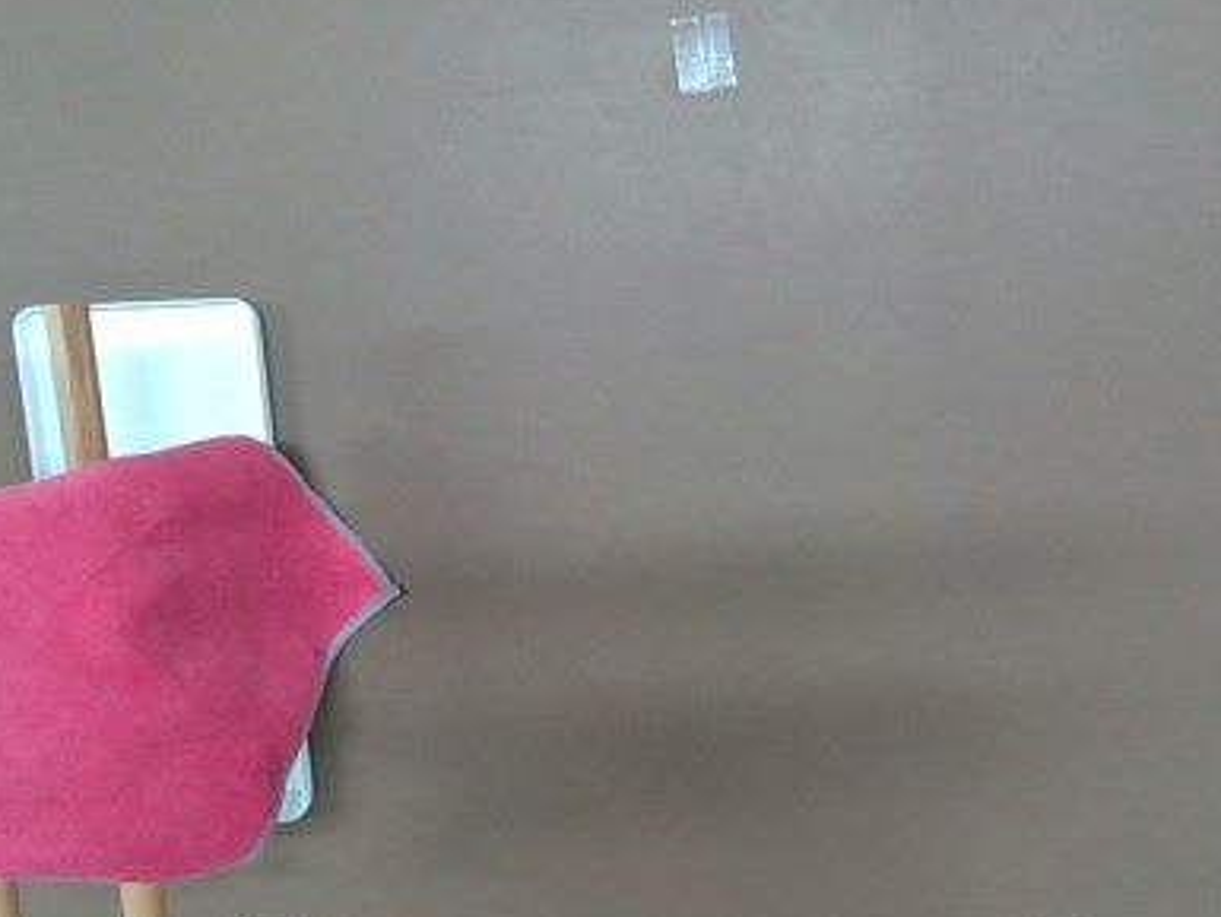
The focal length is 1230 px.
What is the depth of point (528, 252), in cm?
52.8
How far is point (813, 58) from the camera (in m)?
0.52
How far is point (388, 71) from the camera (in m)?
0.52
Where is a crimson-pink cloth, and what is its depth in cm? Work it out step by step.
Location: (125, 626)
Edges: (120, 457), (183, 877)
Size in the image = sqrt((183 - 120)^2 + (877 - 457)^2) = 425 px
Actual size: about 16.3 cm
Depth = focal length * actual size / size in the image = 1230 * 16.3 / 425 = 47.2 cm
